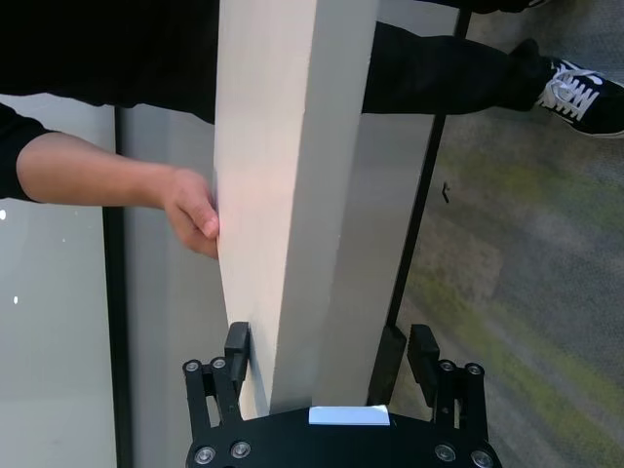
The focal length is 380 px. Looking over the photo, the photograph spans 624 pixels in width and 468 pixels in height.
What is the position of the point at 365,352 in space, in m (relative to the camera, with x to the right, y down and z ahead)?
(0.236, 0.468, 1.564)

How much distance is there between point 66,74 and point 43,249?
2.407 feet

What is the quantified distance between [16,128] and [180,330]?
935mm

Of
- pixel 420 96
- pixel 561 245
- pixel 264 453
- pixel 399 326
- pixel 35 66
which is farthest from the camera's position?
pixel 399 326

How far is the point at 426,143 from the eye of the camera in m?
1.294

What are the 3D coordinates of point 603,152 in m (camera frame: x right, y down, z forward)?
(0.585, -0.169, 0.750)

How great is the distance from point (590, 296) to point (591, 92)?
40.1 centimetres

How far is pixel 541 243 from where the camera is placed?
87.3cm

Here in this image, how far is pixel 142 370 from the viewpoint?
129.1 centimetres

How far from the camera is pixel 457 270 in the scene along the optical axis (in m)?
1.131

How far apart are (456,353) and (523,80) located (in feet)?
2.483

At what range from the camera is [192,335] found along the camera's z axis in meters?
1.308

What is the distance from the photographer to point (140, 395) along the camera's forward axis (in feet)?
4.347

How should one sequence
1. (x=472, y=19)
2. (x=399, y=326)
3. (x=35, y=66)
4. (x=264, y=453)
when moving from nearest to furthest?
(x=264, y=453)
(x=35, y=66)
(x=472, y=19)
(x=399, y=326)

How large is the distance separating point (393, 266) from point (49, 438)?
4.349 ft

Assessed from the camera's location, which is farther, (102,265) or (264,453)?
(102,265)

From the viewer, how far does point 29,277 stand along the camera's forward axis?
1.071 meters

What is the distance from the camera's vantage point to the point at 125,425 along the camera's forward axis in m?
1.338

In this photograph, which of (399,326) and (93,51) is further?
(399,326)

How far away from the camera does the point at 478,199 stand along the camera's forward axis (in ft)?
3.462

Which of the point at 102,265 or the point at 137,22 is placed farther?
the point at 102,265

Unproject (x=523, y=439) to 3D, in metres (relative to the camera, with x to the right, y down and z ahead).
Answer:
(0.522, 0.488, 0.918)

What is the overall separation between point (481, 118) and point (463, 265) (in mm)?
414
